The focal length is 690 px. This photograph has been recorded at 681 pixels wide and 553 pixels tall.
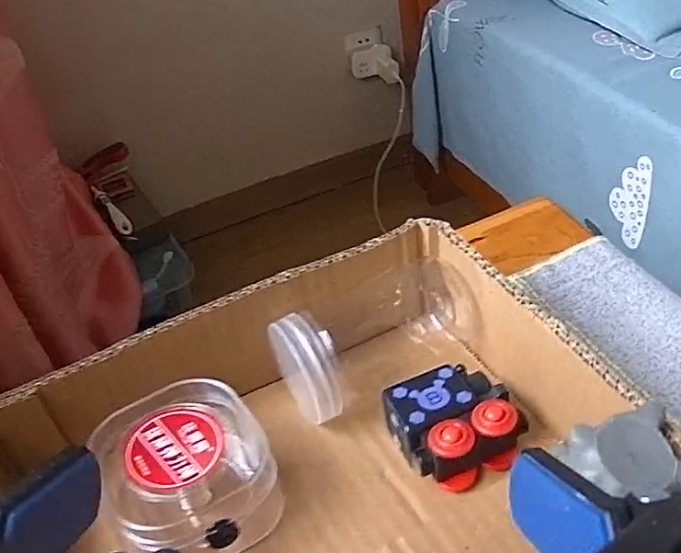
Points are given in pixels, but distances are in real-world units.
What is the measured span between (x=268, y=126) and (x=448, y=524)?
1207 mm

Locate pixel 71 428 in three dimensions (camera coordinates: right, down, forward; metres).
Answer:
(-0.128, 0.072, 0.304)

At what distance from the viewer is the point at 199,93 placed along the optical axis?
4.205 feet

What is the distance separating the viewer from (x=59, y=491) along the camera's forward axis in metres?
0.117

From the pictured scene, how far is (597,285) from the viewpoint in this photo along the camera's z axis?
0.399 metres

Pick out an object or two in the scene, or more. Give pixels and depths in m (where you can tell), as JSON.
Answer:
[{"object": "clear case", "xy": [190, 472]}, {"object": "blue-and-black toy", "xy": [452, 426], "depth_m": 0.281}, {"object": "clear jar", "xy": [379, 339]}]

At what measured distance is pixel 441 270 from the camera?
35.0cm

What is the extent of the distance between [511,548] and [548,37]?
0.895 meters

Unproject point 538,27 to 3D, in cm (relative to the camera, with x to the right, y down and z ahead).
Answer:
(31.7, -39.7, 101.2)

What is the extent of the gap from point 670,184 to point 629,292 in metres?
0.460

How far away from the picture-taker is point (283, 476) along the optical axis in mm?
308

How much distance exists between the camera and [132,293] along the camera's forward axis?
103.4 centimetres

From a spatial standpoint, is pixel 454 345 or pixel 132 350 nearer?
pixel 132 350

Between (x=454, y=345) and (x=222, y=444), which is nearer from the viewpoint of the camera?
(x=222, y=444)

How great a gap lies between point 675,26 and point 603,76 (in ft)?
0.772

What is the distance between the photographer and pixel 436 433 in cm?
27.9

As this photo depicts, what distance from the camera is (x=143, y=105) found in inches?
48.87
